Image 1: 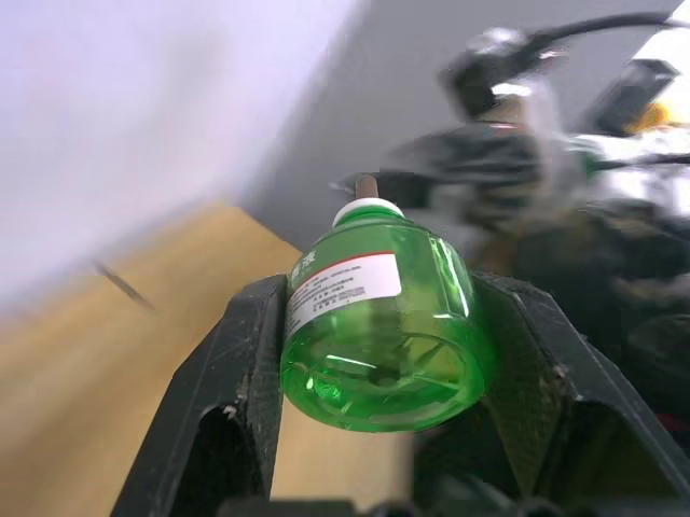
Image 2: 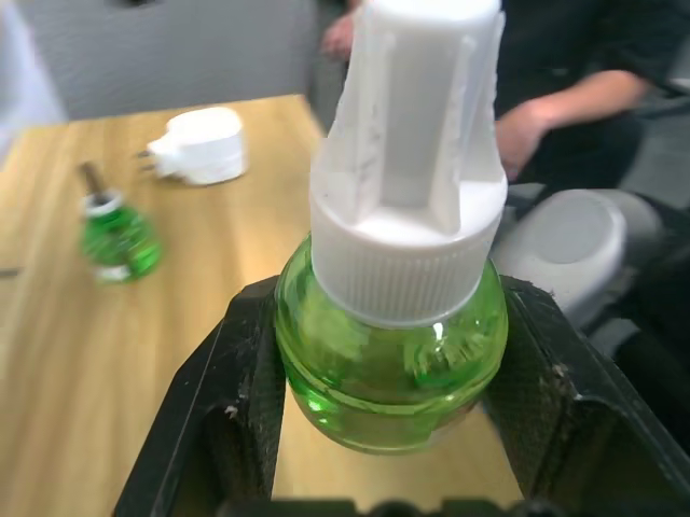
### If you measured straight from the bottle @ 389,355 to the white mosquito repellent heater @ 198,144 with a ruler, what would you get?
about 31.2 cm

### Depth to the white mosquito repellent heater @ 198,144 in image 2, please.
about 33.3 cm

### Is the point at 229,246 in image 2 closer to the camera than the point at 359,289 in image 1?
nope

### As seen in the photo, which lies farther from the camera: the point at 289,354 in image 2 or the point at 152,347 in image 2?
the point at 152,347 in image 2

